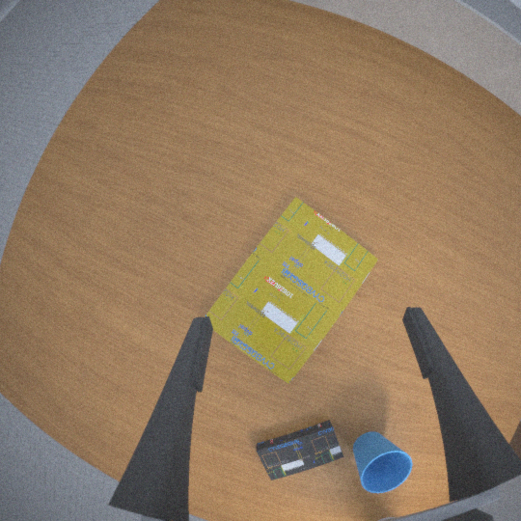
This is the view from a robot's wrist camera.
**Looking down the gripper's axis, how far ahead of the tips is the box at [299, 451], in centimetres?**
I'd say 2.8 centimetres.

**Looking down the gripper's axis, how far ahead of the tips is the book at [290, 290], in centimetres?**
I'd say 21.7 centimetres.

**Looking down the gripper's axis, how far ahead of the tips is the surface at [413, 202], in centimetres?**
I'd say 33.7 centimetres.

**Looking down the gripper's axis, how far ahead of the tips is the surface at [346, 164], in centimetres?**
I'd say 37.5 centimetres.

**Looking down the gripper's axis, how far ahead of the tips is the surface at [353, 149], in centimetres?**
I'd say 39.7 centimetres.

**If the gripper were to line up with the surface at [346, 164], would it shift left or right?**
right

